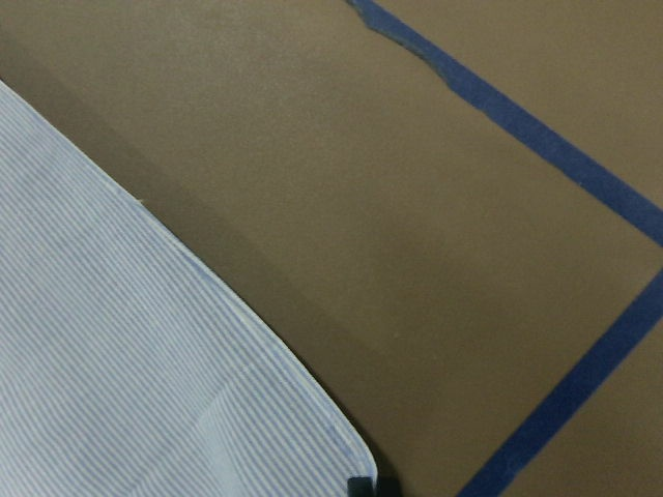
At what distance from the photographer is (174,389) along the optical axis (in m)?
0.18

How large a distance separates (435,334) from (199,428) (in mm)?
94

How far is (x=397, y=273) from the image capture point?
0.17 meters

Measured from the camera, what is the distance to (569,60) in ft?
0.56

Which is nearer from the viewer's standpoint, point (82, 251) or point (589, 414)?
point (589, 414)

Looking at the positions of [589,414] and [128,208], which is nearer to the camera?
[589,414]

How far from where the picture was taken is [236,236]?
188mm

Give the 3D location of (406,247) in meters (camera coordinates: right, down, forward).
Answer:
(0.027, 0.000, 0.176)

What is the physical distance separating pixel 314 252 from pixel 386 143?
0.05m

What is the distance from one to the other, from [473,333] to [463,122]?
0.252 ft

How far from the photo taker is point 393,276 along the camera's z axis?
0.575ft

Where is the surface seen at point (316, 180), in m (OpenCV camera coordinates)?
(-0.006, -0.026, 0.185)

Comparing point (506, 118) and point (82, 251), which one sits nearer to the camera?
point (506, 118)

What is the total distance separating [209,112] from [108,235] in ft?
0.22

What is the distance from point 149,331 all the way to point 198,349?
0.02 metres

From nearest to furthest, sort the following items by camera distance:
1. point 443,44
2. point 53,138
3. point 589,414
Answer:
point 589,414 → point 443,44 → point 53,138

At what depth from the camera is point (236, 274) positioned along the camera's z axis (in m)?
0.19

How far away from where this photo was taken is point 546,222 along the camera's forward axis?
0.550ft

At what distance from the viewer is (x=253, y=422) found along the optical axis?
0.564ft

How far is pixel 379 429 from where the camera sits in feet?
0.56

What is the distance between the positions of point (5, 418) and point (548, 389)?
209 millimetres

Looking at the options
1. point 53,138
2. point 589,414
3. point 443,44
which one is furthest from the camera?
point 53,138

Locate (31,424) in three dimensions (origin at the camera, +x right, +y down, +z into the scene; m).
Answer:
(-0.121, 0.071, 0.191)
